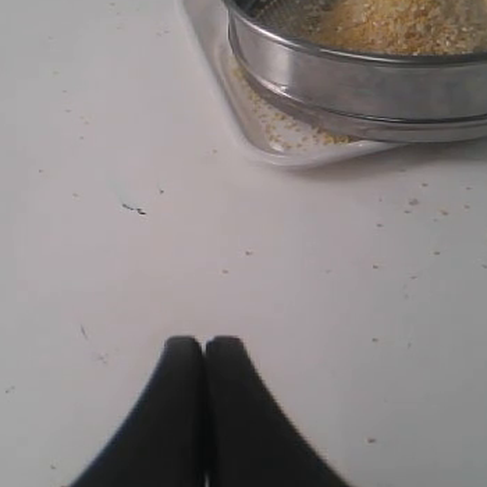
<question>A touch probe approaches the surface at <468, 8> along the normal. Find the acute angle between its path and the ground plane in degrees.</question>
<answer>About 63°</answer>
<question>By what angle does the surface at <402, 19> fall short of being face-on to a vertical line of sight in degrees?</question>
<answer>About 24°</answer>
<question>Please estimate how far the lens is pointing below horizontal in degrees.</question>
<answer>About 48°</answer>
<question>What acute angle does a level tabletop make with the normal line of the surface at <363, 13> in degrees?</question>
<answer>About 61°</answer>
